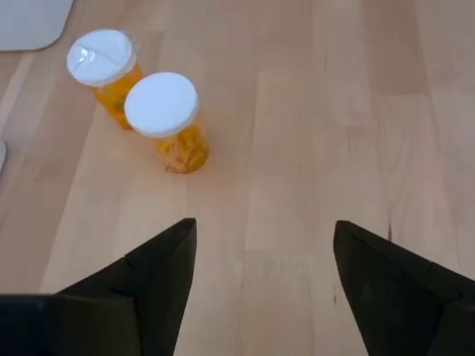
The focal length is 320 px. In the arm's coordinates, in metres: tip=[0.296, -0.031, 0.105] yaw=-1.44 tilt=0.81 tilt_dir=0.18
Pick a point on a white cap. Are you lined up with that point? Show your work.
White cap: pixel (101, 54)
Where the gripper would land if lowered vertically: (264, 286)
Error right in the picture ≈ -0.104 m
Error up in the picture ≈ 0.142 m
Picture right, in the arm's axes = (cos(yaw), sin(yaw)) = (cos(-1.44), sin(-1.44)) = (0.130, -0.991)
Picture up, in the arm's axes = (-sin(yaw), cos(yaw)) = (0.991, 0.130)
Move = error right · picture right + error up · picture up = -0.104 · (0.130, -0.991) + 0.142 · (0.991, 0.130) = (0.127, 0.122) m
Target = tip + move = (0.296, -0.031) + (0.127, 0.122) = (0.423, 0.091) m
Length of the move = √(0.127² + 0.122²) = 0.176 m
Lined up (within 0.02 m)? 0.176 ≥ 0.02, so no
